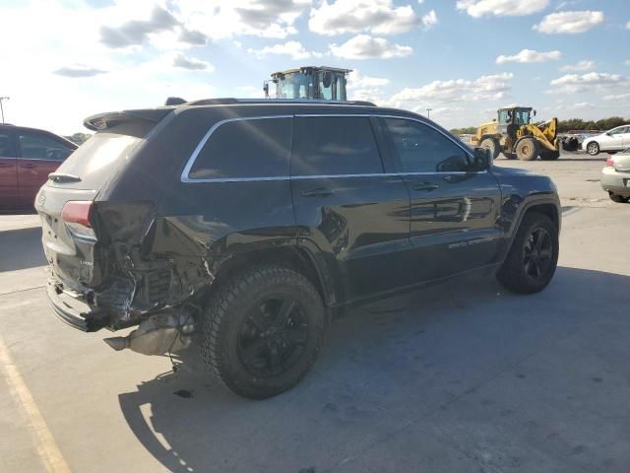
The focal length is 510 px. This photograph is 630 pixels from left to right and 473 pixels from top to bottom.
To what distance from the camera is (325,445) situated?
2.76 m

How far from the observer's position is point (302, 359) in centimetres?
340

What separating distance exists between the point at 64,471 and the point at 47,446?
11.9 inches

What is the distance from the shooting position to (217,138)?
3.15 metres

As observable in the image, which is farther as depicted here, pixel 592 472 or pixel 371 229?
pixel 371 229

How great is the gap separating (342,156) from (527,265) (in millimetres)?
2514

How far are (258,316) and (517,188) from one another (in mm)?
2969

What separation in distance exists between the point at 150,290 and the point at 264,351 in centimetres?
85

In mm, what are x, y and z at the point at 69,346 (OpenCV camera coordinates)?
(-2045, 914, 4238)

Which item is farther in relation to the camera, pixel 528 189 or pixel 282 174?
pixel 528 189

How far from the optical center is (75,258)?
3.07 m

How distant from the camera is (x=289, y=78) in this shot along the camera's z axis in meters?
17.2

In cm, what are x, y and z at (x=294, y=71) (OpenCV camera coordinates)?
(-68, -555, 1714)

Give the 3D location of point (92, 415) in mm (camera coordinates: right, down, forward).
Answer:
(-1391, 1115, 3176)

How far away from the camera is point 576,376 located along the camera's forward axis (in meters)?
3.39

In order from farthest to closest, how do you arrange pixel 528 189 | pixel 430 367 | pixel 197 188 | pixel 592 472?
pixel 528 189 > pixel 430 367 > pixel 197 188 > pixel 592 472

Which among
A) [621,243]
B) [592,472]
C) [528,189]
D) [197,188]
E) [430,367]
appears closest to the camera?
[592,472]

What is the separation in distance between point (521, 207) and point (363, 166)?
1.95 meters

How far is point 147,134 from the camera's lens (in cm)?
305

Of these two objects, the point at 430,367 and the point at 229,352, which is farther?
the point at 430,367

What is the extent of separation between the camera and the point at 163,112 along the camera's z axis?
3.12 meters

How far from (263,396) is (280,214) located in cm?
116

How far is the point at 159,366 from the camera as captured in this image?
3.84 m
